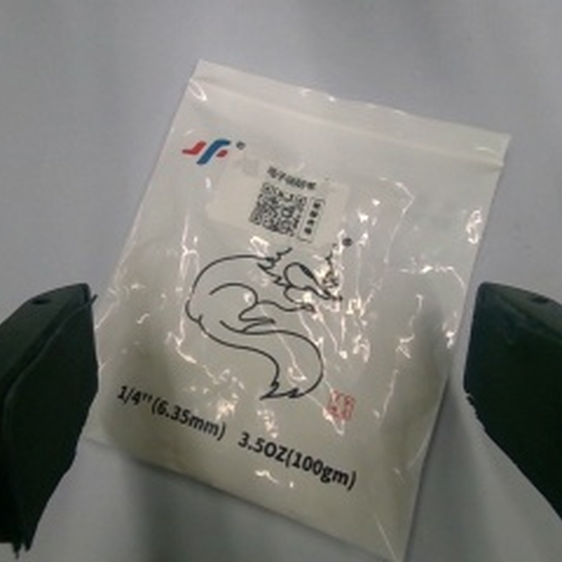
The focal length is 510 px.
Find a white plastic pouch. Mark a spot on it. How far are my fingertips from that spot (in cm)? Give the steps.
Where the fingertips would meet: pixel (276, 310), depth ~ 11.2 cm
White plastic pouch: pixel (282, 298), depth ~ 11.2 cm
Ahead = object depth - fingertip depth = 11.2 - 11.2 = 0.0 cm
Right of the fingertips ~ 0.1 cm
Down from the fingertips ~ -0.3 cm
Total distance = sqrt(ahead**2 + right**2 + down**2) = sqrt(0.0**2 + 0.1**2 + (-0.3)**2) = 0.3 cm
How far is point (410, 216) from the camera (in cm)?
11.6
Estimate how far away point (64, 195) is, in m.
0.125
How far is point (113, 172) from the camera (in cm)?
12.6
